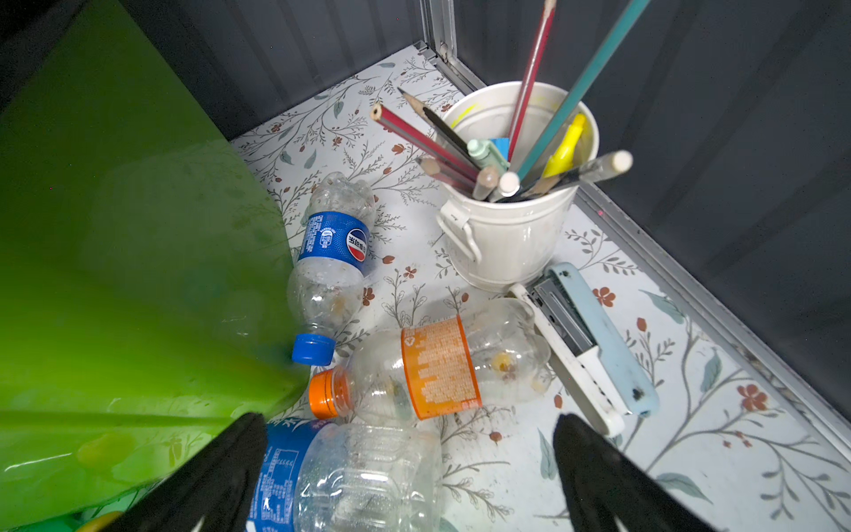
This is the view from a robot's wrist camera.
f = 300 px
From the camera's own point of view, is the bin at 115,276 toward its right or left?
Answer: left
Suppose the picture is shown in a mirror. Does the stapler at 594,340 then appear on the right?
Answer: no
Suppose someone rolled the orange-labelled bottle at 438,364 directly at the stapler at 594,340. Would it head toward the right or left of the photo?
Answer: right
